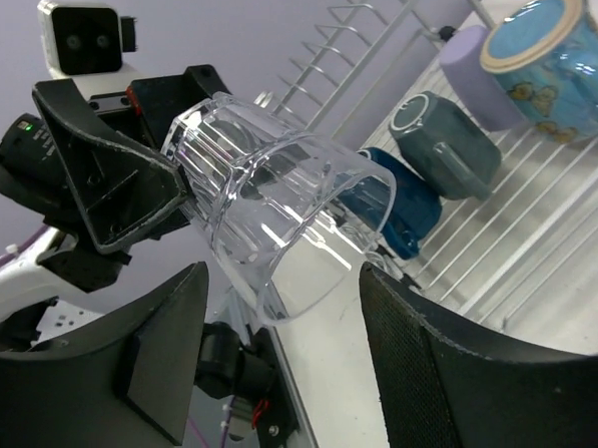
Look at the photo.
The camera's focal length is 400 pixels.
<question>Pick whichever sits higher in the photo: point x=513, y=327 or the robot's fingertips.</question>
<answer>the robot's fingertips</answer>
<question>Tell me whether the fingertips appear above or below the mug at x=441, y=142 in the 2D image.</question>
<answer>below</answer>
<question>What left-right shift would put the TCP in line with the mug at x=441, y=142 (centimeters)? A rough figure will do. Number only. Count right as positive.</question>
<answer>16</answer>
